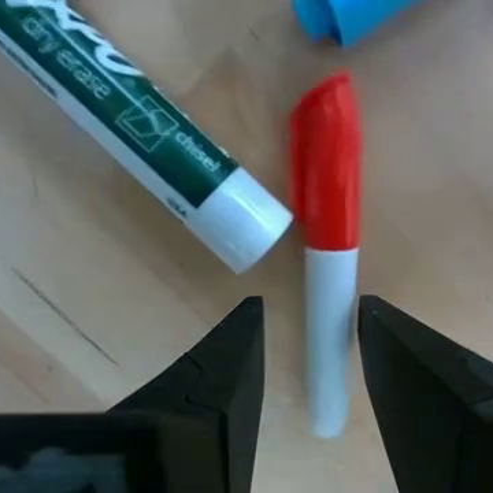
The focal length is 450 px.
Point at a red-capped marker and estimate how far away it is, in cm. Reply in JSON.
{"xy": [326, 134], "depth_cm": 9.3}
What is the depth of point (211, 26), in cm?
9.7
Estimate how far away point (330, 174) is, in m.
0.095
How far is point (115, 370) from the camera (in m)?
0.117
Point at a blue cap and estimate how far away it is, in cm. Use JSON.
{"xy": [344, 19], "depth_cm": 8.3}
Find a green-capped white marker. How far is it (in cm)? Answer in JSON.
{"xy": [97, 86], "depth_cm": 8.5}
